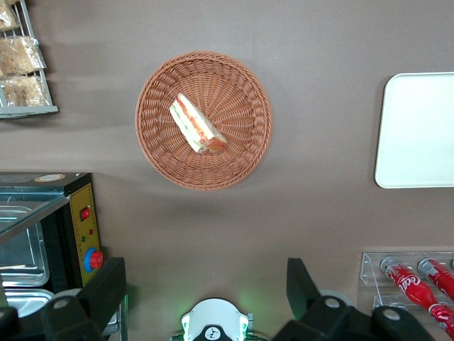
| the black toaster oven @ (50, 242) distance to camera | 0.59 m |
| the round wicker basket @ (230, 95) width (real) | 0.29 m |
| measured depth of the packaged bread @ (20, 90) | 0.57 m |
